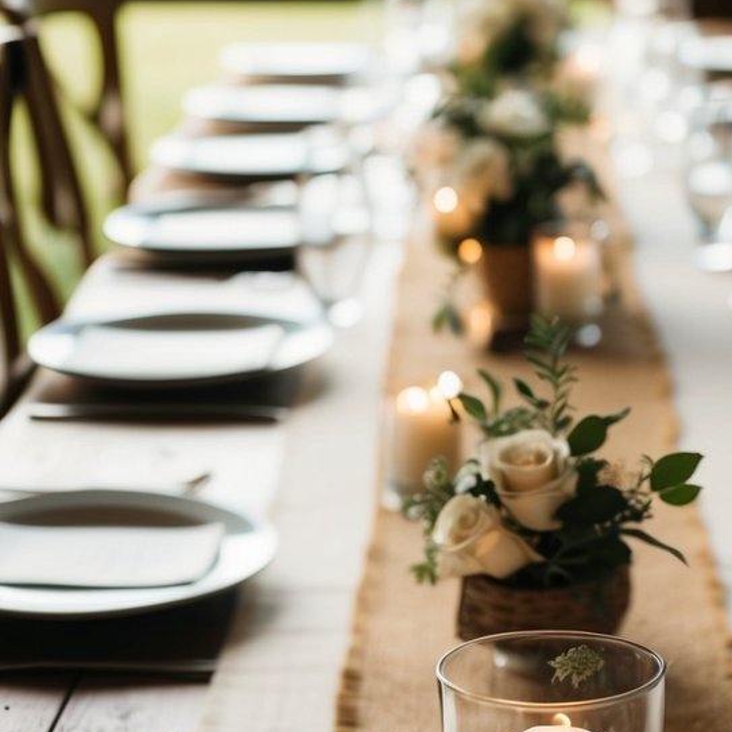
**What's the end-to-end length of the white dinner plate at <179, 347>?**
Somewhere around 0.8 feet.

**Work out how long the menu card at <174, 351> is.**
Best guess, 0.6 feet.

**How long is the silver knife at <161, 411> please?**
I make the silver knife at <161, 411> about 0.7 feet.

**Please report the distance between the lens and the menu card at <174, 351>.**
Looks like 7.7 feet.

